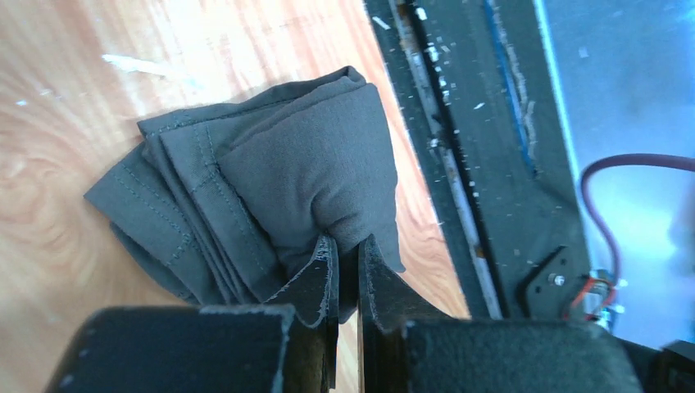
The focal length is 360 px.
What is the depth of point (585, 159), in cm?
31.7
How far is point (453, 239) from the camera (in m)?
0.246
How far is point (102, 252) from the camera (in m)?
0.131
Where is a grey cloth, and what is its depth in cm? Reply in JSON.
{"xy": [256, 173], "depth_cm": 12.8}
